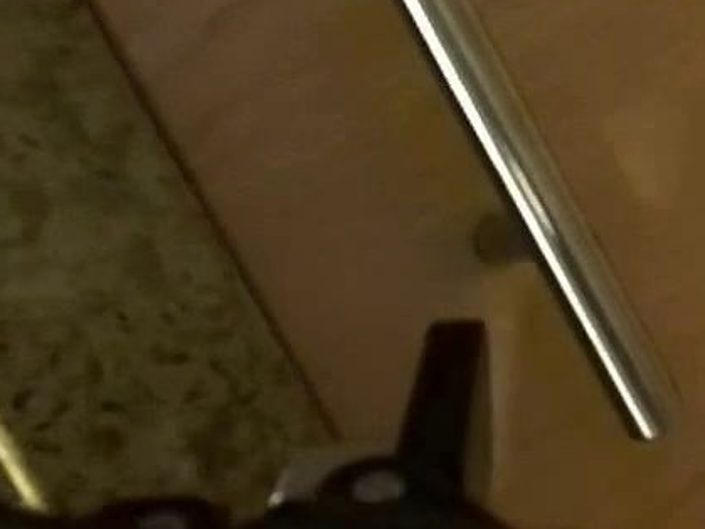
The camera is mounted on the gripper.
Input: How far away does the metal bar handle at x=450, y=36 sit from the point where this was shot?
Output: That's 20.0cm.
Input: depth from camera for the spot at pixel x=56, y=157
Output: About 18.3cm from the camera.
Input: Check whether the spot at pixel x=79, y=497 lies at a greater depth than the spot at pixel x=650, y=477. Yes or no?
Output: No
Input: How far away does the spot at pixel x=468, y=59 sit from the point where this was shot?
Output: Depth: 19.9cm.
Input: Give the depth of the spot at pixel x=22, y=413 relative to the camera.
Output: The spot at pixel x=22, y=413 sits about 17.9cm away.
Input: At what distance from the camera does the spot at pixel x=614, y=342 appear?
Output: About 20.2cm.
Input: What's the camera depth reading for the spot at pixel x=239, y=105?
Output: It's 21.0cm away.
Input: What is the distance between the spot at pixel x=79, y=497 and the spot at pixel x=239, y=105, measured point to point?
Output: Close to 6.8cm.
